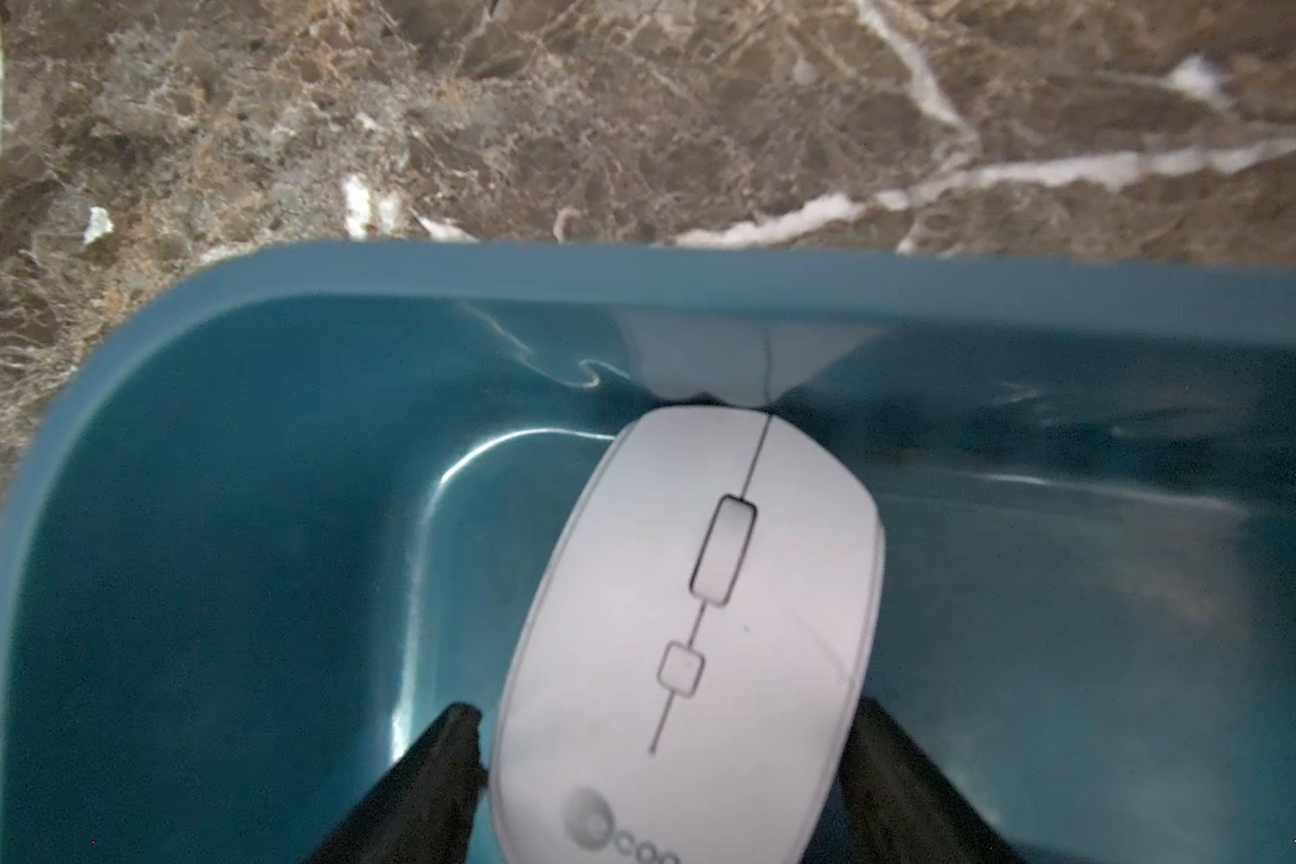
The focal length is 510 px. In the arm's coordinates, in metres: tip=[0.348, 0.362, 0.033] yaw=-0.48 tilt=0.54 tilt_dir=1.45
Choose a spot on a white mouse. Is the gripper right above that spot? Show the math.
White mouse: at (688, 639)
Spot straight below the gripper: (657, 732)
Offset right in the picture ≈ 0.008 m
Offset up in the picture ≈ 0.021 m
Picture right, in the arm's axes = (cos(yaw), sin(yaw)) = (cos(-0.48), sin(-0.48)) = (0.887, -0.462)
Picture up, in the arm's axes = (-sin(yaw), cos(yaw)) = (0.462, 0.887)
Move = offset right × picture right + offset up × picture up = 0.008 × (0.887, -0.462) + 0.021 × (0.462, 0.887) = (0.017, 0.015) m
Target = tip + move = (0.348, 0.362) + (0.017, 0.015) = (0.365, 0.377) m
Distance to move = √(0.017² + 0.015²) = 0.023 m
Lined up (within 0.02 m)? 0.023 ≥ 0.02, so no
